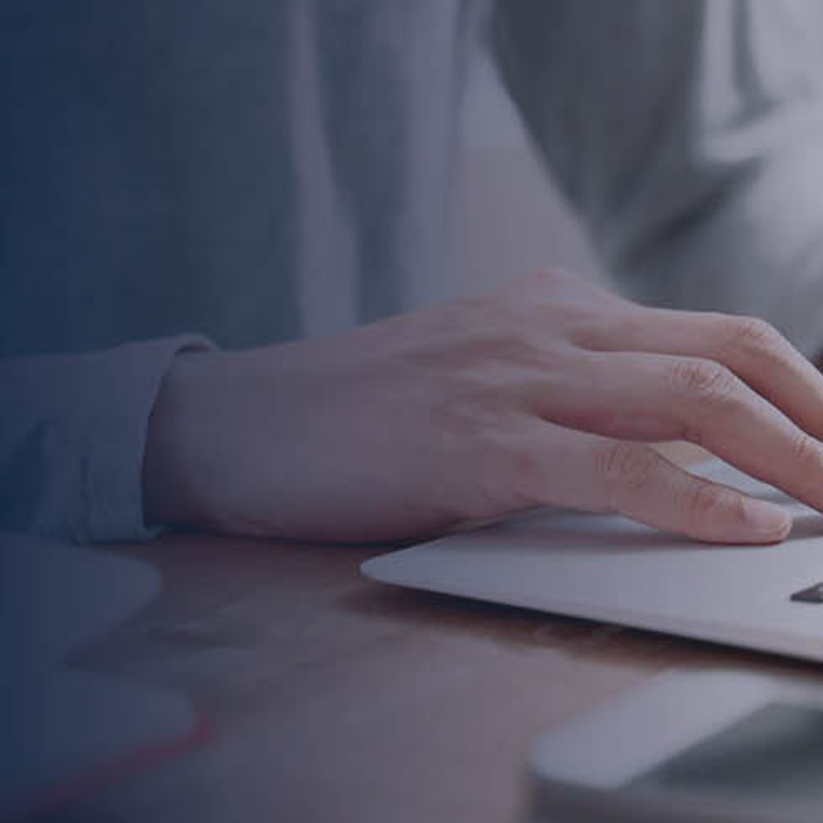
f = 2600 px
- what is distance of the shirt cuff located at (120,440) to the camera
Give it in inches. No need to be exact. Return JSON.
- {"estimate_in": 29}
